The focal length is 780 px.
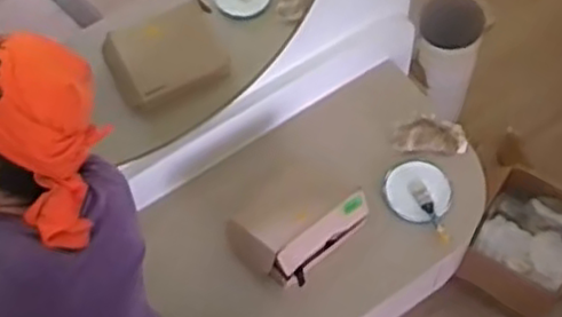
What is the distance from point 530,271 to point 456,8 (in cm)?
97.2

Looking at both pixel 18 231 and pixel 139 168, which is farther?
pixel 139 168

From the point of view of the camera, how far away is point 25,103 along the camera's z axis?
0.99 m

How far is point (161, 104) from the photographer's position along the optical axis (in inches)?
80.72

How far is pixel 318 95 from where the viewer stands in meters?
2.04

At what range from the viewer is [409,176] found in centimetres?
196.6

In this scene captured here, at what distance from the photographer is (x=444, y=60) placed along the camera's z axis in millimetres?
2579

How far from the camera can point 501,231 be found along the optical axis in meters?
2.72

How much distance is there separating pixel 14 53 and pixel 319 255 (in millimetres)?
991

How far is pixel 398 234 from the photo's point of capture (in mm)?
1870

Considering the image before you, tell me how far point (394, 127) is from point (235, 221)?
1.562 feet

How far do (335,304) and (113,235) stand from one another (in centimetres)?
84.0

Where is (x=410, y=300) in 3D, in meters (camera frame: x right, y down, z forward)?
(0.336, 0.369, 2.030)

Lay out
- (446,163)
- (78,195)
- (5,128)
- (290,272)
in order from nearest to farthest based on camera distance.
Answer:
1. (5,128)
2. (78,195)
3. (290,272)
4. (446,163)

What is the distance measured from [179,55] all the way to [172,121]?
0.18 metres

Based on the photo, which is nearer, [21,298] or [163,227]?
[21,298]

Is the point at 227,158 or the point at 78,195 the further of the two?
the point at 227,158

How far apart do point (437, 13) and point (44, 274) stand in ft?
5.50

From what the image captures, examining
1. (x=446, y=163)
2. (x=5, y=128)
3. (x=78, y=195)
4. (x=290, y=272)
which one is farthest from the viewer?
(x=446, y=163)

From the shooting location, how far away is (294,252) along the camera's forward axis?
5.808 ft

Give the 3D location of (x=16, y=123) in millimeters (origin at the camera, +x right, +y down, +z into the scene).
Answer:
(-335, -45, 998)

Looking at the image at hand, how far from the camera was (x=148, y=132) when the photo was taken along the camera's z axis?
2.08 meters

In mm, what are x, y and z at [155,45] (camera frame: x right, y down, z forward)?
(-322, -289, 2007)
